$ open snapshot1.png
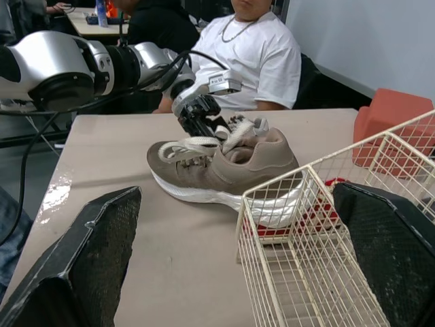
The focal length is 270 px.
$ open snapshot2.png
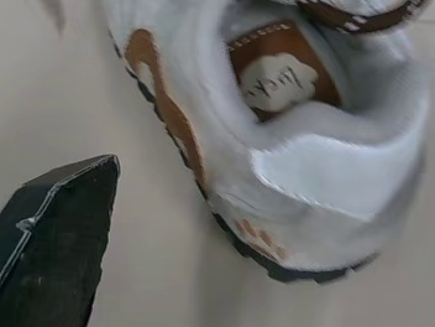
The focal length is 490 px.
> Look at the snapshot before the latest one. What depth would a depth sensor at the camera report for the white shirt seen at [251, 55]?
886 mm
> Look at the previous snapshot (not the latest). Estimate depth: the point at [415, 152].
210 mm
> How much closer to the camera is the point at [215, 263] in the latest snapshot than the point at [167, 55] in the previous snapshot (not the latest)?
246 mm
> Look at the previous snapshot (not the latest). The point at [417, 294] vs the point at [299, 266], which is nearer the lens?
The point at [417, 294]
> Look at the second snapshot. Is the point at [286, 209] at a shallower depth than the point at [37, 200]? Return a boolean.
False
